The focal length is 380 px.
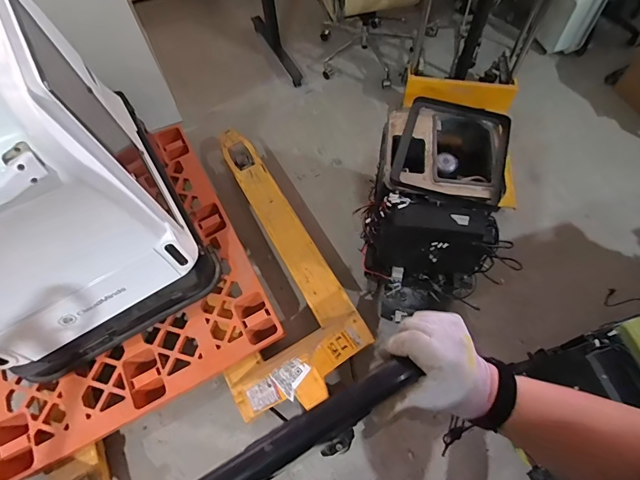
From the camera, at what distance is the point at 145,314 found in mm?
1356

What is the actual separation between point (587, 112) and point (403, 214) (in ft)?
4.603

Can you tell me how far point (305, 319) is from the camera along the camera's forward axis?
61.20 inches

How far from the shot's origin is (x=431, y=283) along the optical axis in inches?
57.63

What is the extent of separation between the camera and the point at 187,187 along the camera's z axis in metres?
1.718

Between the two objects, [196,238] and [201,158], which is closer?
[196,238]

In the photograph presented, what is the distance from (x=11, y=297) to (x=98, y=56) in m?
1.034

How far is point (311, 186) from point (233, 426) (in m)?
1.077

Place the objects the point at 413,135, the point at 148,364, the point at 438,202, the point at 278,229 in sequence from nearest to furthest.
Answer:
the point at 438,202, the point at 413,135, the point at 148,364, the point at 278,229

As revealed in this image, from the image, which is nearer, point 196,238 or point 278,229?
point 196,238

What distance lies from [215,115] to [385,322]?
1.443 meters

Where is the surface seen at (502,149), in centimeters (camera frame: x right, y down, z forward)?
(56.9, -28.2, 115.5)

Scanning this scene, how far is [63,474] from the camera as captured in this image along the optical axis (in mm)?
1314

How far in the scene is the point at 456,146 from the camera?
1.335m

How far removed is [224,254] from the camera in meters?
1.554

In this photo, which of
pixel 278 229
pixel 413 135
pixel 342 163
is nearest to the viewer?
pixel 413 135

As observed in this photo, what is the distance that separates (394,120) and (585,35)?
4.310 feet

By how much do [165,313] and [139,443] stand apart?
454mm

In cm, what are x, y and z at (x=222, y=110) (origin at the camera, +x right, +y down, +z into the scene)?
(-52.8, -70.9, 210.5)

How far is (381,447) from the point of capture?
4.322 ft

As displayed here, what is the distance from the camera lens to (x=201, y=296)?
143.7 cm

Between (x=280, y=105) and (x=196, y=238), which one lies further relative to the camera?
(x=280, y=105)

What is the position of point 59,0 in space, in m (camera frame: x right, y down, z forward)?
(-0.935, -0.863, 1.421)
